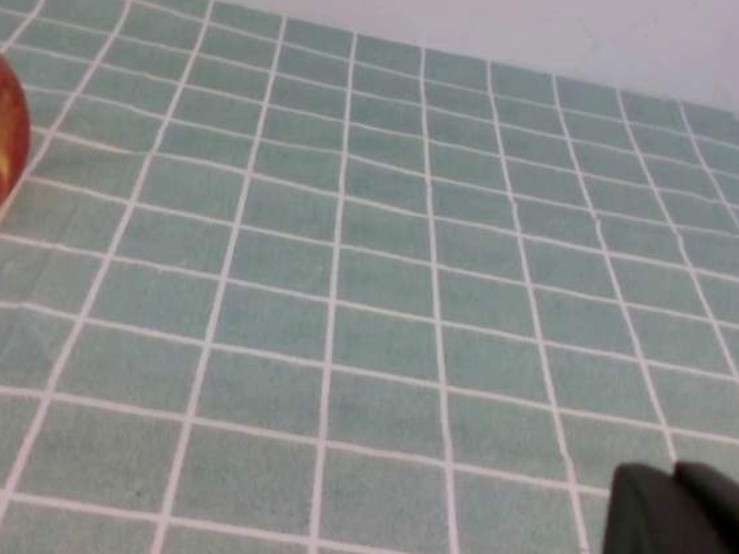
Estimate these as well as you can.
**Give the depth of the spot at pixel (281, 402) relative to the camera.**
About 312 millimeters.

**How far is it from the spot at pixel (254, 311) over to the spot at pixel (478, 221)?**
It's about 149 millimeters.

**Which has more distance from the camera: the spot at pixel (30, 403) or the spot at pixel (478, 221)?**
The spot at pixel (478, 221), by depth.

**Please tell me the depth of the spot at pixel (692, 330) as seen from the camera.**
410 millimeters.

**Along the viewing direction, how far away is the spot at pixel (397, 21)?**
About 562 millimeters.

